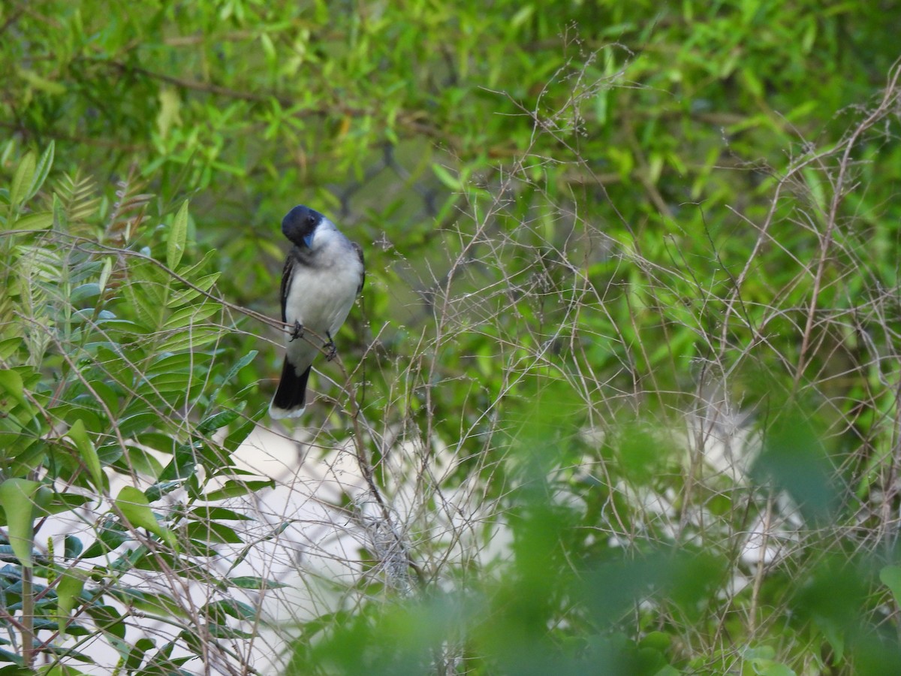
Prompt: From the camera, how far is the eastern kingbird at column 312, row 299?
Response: 133.3 centimeters or so.

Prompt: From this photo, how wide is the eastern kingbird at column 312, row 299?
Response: The eastern kingbird at column 312, row 299: about 6.0 centimeters.

